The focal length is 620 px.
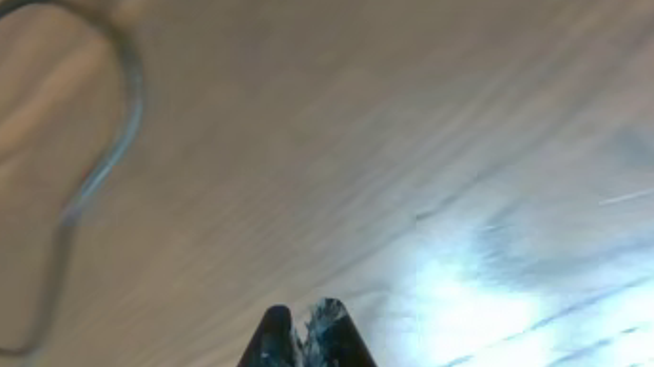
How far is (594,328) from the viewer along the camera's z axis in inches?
11.40

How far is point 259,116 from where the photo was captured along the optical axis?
30.1 cm

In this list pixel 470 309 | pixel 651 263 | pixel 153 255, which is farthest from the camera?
pixel 153 255

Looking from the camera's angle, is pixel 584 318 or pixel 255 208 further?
pixel 255 208

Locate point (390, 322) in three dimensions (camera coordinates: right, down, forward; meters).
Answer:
(0.031, 0.069, 0.315)

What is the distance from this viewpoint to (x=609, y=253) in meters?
0.278

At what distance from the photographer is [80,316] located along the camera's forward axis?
1.205 ft

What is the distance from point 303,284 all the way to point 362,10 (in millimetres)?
141

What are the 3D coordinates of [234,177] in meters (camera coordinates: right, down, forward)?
(-0.047, -0.003, 0.314)

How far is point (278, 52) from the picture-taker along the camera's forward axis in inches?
11.36

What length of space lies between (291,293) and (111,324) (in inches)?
4.64

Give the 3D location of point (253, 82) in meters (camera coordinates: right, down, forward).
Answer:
(-0.036, -0.049, 0.296)

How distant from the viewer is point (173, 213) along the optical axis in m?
0.330

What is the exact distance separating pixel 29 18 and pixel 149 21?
7.3cm

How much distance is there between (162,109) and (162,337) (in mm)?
134

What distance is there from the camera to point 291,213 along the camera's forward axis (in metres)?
0.312

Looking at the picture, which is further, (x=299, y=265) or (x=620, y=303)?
(x=299, y=265)

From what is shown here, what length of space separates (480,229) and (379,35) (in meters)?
0.100

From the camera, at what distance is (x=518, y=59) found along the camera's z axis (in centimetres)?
26.4

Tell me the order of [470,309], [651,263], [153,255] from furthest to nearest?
[153,255] → [470,309] → [651,263]

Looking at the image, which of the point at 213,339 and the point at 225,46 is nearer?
the point at 225,46

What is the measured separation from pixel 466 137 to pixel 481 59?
0.115 feet

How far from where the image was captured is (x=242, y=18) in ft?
0.946
